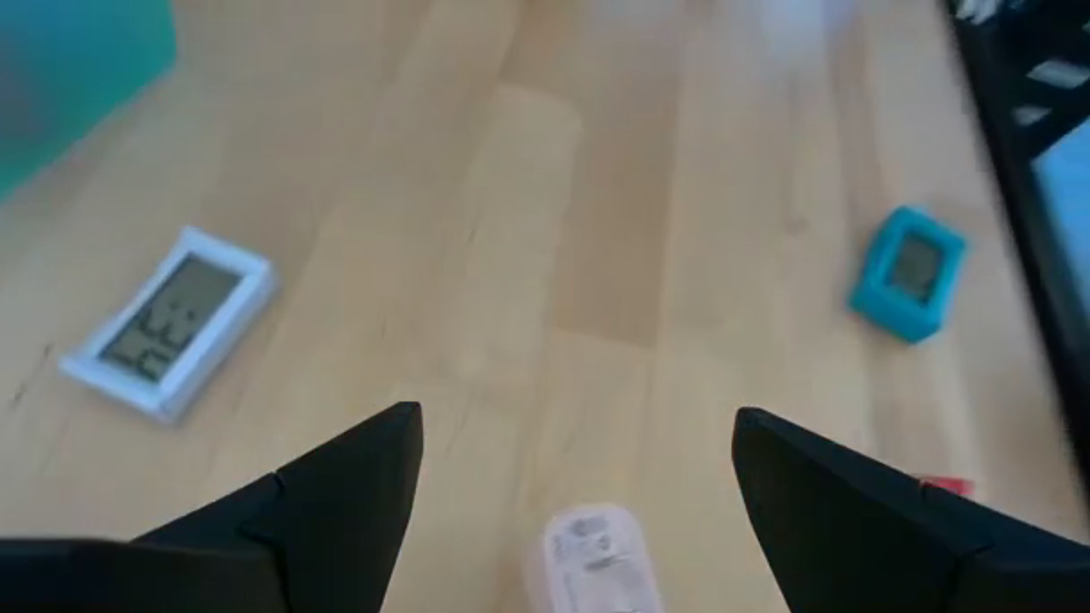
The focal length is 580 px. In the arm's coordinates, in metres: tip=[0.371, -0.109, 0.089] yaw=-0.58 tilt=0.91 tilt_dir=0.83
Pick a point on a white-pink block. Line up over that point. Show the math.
White-pink block: pixel (588, 572)
Spot straight below the gripper: (495, 535)
Error right in the picture ~ 0.018 m
Error up in the picture ~ -0.018 m
Picture right, in the arm's axes = (cos(yaw), sin(yaw)) = (cos(-0.58), sin(-0.58)) = (0.836, -0.548)
Picture up, in the arm's axes = (-sin(yaw), cos(yaw)) = (0.548, 0.836)
Move = error right * picture right + error up * picture up = 0.018 * (0.836, -0.548) + (-0.018) * (0.548, 0.836) = (0.005, -0.025) m
New position = tip + move = (0.371, -0.109) + (0.005, -0.025) = (0.376, -0.134) m
Length of the move = sqrt(0.005**2 + (-0.025)**2) = 0.025 m
Lined up before moving (within 0.02 m)? 0.025 >= 0.02, so no
